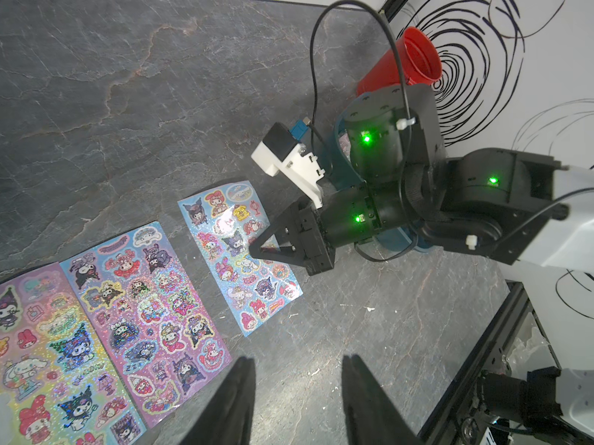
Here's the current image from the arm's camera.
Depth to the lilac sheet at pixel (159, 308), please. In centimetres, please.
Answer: 25.8 centimetres.
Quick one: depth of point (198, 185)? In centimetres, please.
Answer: 30.8 centimetres.
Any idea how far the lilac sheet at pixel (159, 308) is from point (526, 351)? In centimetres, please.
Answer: 75.6 centimetres.
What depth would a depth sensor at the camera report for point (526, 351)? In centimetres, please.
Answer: 56.2 centimetres.
